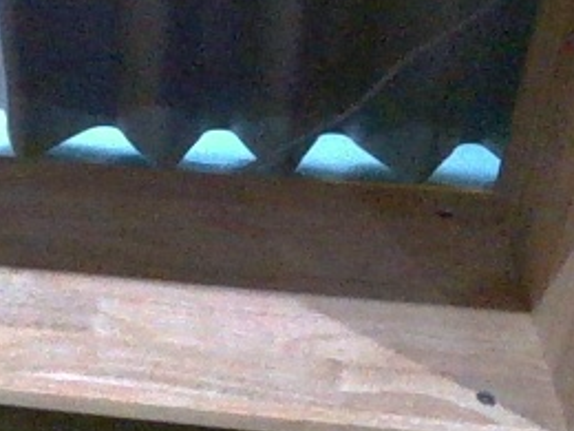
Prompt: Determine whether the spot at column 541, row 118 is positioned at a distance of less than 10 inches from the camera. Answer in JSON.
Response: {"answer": false}

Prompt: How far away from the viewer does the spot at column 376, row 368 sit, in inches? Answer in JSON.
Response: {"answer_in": 25.9}

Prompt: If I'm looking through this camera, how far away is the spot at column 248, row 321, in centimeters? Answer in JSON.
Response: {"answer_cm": 68.5}

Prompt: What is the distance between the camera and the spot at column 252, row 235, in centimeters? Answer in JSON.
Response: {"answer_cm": 78.0}

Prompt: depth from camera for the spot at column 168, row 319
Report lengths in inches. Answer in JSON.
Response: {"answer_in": 26.7}

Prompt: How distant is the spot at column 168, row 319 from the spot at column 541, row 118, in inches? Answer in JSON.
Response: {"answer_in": 13.2}

